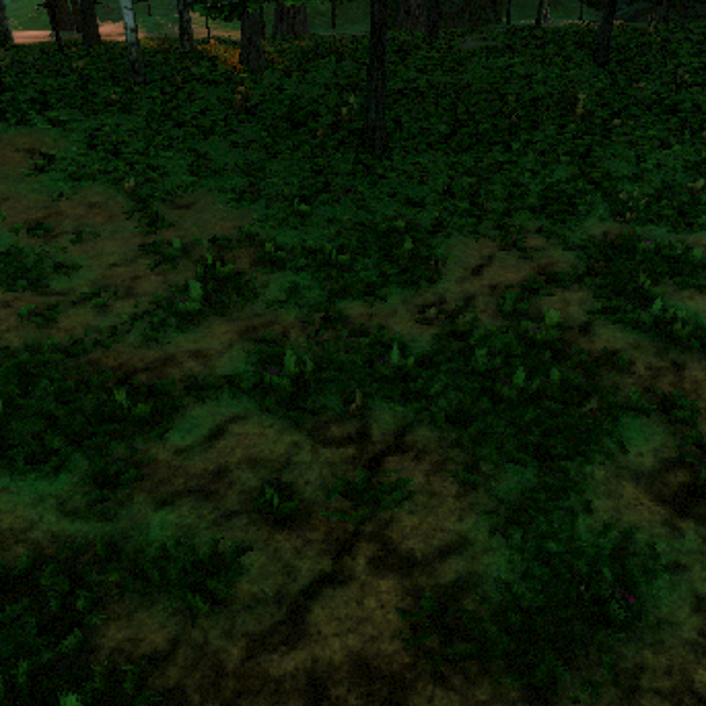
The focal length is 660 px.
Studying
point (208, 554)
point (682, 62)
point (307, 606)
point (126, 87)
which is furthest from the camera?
point (682, 62)

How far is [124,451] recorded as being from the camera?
8.10 metres

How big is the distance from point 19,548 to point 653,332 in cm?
917

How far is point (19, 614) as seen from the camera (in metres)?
5.88

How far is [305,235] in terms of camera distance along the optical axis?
1408 centimetres

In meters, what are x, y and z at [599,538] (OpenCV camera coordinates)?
(2.49, 1.87, 6.74)

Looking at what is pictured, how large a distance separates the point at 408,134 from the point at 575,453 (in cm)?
1282

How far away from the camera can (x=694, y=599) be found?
6.08m

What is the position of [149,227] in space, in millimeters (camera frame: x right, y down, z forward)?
(-4474, -2742, 14250)

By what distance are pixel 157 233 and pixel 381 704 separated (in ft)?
36.8

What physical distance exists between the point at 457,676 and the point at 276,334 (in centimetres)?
643

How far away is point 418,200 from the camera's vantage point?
1538 centimetres

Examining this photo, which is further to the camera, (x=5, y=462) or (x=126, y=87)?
(x=126, y=87)

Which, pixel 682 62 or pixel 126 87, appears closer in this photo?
pixel 126 87

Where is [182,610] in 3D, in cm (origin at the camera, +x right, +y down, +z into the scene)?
(-159, 238, 602)

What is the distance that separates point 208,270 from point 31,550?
6766 millimetres

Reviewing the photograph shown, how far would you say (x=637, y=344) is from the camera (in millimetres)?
10046

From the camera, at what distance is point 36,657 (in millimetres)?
5422

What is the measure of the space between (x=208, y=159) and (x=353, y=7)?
32781 mm

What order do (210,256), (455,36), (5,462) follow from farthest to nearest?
(455,36), (210,256), (5,462)

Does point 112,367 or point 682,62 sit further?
point 682,62

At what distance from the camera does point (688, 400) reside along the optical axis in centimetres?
863

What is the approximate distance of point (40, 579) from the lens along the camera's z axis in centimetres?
618
